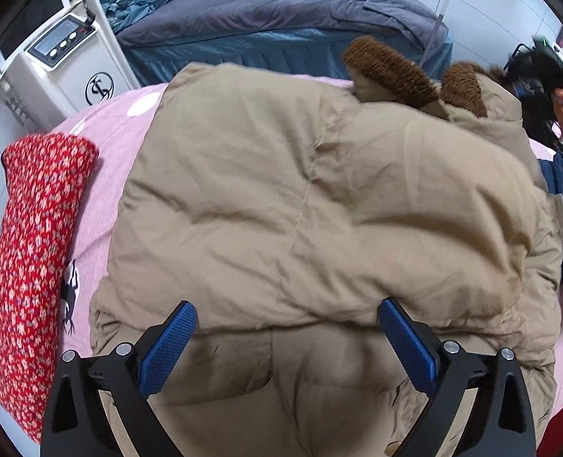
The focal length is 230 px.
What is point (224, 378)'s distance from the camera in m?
0.129

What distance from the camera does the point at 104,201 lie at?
245mm

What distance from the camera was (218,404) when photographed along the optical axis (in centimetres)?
12.0

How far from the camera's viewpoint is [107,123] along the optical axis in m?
0.308

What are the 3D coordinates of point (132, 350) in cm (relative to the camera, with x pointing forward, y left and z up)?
(6.3, 5.6, -4.5)

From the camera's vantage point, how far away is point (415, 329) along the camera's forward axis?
0.258 feet

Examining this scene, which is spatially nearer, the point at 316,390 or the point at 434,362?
the point at 434,362

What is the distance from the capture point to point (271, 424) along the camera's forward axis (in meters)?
0.112

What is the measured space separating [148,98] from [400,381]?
518 mm

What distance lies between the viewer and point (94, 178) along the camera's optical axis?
26.1 centimetres

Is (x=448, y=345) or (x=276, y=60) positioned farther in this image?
(x=276, y=60)

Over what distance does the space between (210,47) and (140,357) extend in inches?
41.72

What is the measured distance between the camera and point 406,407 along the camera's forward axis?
0.109 m

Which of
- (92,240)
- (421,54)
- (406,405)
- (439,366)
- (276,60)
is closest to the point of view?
(439,366)

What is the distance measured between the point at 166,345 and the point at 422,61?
3.076 ft

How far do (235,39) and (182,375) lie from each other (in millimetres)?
998

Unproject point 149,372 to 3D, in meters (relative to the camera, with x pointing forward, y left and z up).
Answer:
(0.061, 0.048, -0.052)

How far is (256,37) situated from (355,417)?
3.293ft

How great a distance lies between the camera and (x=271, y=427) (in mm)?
111

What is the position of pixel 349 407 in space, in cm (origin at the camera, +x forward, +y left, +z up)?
(11.4, -4.4, -12.0)

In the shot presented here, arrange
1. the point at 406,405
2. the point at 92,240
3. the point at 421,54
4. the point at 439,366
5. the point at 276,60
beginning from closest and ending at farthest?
1. the point at 439,366
2. the point at 406,405
3. the point at 92,240
4. the point at 421,54
5. the point at 276,60

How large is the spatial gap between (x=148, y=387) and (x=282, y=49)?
3.103ft

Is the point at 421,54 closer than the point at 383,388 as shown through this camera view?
No
